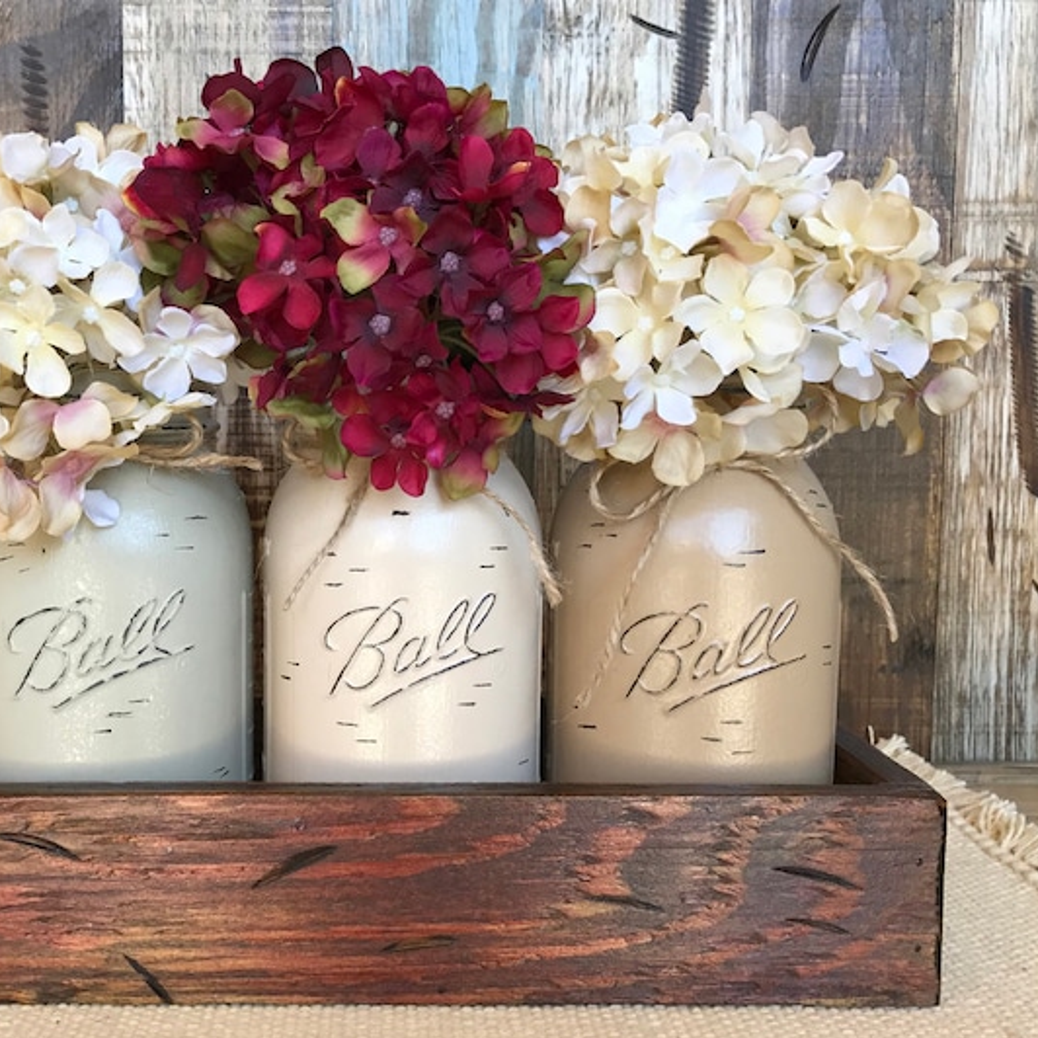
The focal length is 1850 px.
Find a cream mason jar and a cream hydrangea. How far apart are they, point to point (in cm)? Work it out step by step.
Cream mason jar: at (697, 631), depth ≈ 62.2 cm
Cream hydrangea: at (754, 301), depth ≈ 59.4 cm
Offset in the image plane ≈ 10.9 cm
Depth offset = 62.2 − 59.4 = 2.8 cm
Straight-line distance = √(offset in the image plane² + depth offset²) = √(10.9² + 2.8²) = 11.3 cm
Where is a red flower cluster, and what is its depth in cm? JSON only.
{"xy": [373, 260], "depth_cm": 56.4}
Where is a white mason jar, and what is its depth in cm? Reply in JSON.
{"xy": [400, 635], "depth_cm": 61.3}
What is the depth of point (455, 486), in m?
0.602
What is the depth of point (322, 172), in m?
0.574
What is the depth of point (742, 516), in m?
0.624
